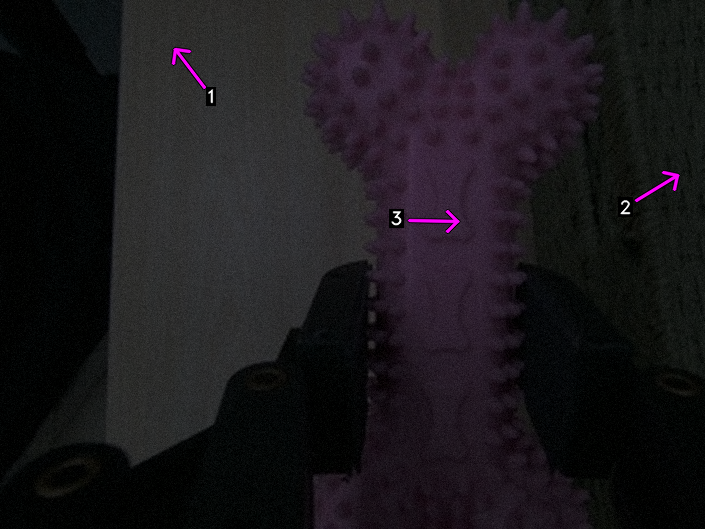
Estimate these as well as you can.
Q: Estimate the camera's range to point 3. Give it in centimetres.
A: I'd say 7.5 centimeters.
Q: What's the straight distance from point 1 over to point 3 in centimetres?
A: Roughly 29.9 centimeters.
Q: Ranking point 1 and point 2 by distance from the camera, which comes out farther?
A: Point 1 is further.
